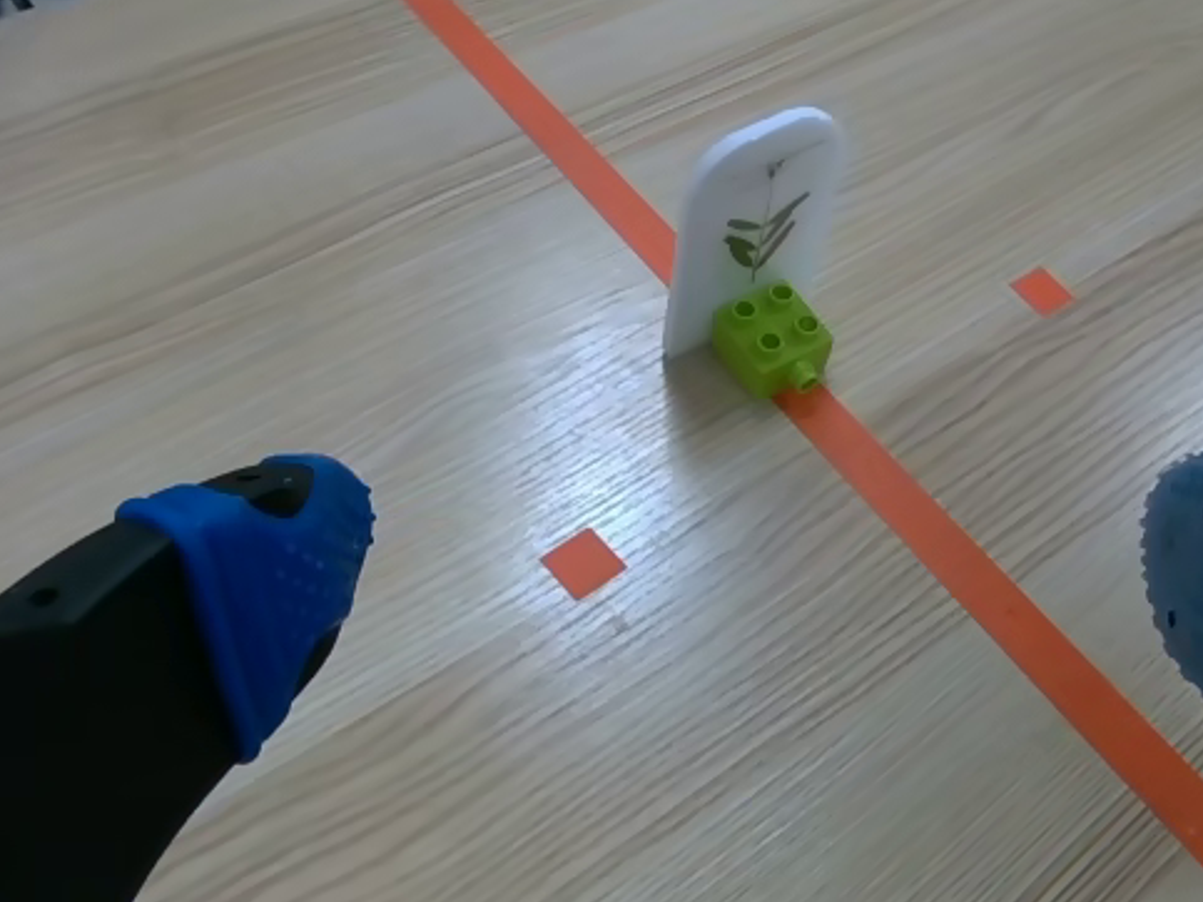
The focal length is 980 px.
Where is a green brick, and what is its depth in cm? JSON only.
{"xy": [775, 345], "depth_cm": 34.3}
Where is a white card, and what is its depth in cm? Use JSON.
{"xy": [758, 208], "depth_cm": 31.3}
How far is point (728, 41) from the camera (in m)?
0.451
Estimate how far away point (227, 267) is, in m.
0.370
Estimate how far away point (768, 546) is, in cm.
32.0
